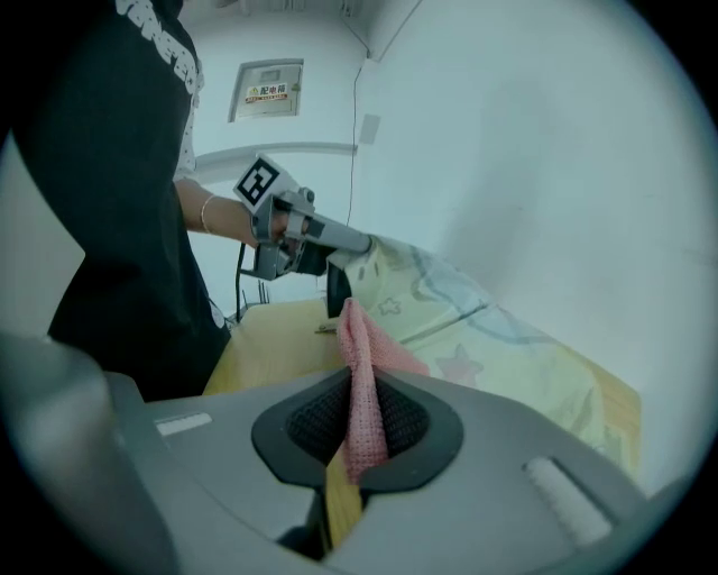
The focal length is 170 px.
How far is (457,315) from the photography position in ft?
0.568

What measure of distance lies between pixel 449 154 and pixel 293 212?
1.861 ft

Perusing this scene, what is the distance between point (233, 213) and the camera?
0.624 ft

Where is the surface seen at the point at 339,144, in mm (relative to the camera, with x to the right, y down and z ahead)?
(-144, -898, 892)

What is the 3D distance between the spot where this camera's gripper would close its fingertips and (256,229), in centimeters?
17.9

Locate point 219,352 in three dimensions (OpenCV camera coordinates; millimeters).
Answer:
(-241, 113, 225)

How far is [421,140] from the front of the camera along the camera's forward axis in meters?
0.542

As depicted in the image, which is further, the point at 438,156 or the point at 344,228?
the point at 438,156

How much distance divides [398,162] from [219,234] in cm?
82.3

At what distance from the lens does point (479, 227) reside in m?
0.408

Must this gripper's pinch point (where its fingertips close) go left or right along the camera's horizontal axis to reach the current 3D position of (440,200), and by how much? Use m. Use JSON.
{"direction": "right", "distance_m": 0.282}

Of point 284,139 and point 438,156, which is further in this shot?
point 284,139

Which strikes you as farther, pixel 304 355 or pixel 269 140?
pixel 269 140

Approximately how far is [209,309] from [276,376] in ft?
0.536

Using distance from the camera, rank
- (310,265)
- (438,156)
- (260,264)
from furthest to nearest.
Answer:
1. (438,156)
2. (310,265)
3. (260,264)

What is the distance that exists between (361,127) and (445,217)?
0.870 m

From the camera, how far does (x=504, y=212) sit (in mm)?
329

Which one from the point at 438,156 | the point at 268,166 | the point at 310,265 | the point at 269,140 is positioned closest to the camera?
the point at 268,166

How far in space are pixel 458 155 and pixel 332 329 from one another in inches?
24.16

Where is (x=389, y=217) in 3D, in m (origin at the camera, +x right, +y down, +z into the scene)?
(0.148, -0.361, 0.860)

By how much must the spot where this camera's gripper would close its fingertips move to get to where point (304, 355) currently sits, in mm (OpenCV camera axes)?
(-84, 58, 142)

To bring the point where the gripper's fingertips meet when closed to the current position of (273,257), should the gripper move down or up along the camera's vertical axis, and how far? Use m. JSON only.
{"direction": "up", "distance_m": 0.089}

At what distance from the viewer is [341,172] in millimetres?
993

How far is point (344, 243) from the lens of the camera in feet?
0.642

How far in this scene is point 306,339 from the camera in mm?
285

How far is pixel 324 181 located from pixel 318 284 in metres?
0.721

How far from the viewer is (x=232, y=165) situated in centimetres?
82.8
